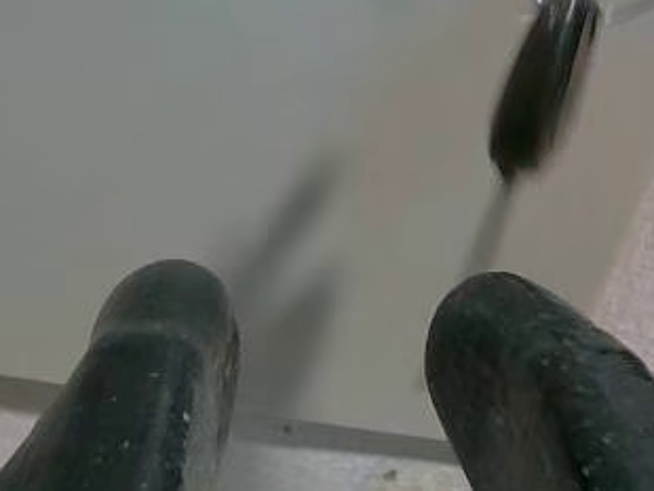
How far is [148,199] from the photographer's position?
0.596 ft

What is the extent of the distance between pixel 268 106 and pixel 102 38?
0.037m

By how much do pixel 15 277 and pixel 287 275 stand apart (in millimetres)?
60

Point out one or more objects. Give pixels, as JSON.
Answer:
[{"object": "dark key", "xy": [543, 74]}]

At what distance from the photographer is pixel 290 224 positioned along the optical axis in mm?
193

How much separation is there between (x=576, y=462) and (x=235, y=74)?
12.6 centimetres

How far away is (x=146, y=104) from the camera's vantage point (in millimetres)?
173

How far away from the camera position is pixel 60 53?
0.540 ft

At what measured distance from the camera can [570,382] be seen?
7.4 centimetres

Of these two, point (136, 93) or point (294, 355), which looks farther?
point (294, 355)

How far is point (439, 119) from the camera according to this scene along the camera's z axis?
0.628 feet

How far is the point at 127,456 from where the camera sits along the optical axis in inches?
2.51

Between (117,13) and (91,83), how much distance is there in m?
0.015

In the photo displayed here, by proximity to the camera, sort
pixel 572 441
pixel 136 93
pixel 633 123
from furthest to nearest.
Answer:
pixel 633 123 > pixel 136 93 > pixel 572 441

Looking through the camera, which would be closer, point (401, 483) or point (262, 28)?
point (262, 28)

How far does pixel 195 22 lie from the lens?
169mm

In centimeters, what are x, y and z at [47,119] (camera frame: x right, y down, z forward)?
(-5.6, -2.5, 16.9)

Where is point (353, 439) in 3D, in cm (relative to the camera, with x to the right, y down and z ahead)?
(0.7, 5.0, 22.4)
